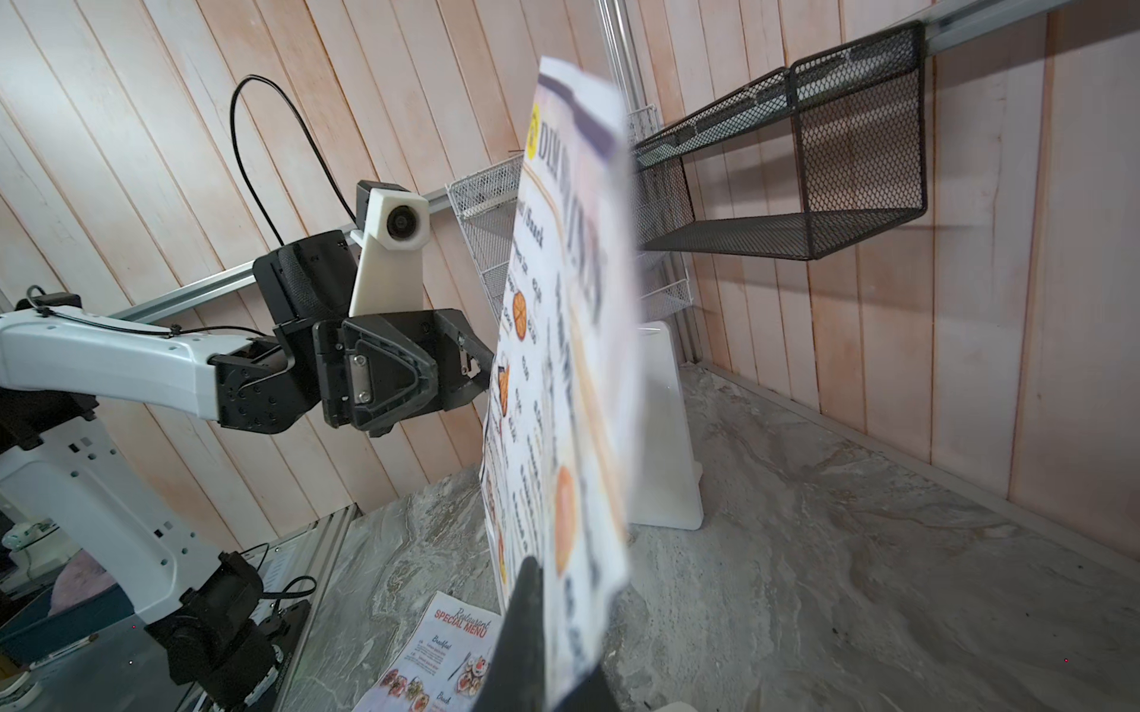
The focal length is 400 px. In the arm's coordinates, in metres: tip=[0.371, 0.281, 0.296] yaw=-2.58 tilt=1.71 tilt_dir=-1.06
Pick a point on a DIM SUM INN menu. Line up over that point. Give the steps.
DIM SUM INN menu: at (556, 508)
Spot straight below the gripper: below the picture
Error right in the picture ≈ 0.009 m
Error up in the picture ≈ -0.006 m, after correcting for the viewing angle (in raw pixels, the point is above the landing spot)
Picture right, in the arm's axes = (cos(yaw), sin(yaw)) = (cos(-2.58), sin(-2.58)) = (-0.846, -0.533)
Picture up, in the arm's axes = (-sin(yaw), cos(yaw)) = (0.533, -0.846)
Move = error right · picture right + error up · picture up = 0.009 · (-0.846, -0.533) + (-0.006) · (0.533, -0.846) = (-0.011, 0.000) m
Target = tip + move = (0.371, 0.281) + (-0.011, 0.000) = (0.360, 0.281) m
Distance to move = √((-0.011)² + 0.000²) = 0.011 m
Lined up before the move (within 0.02 m)? 0.011 < 0.02, so yes
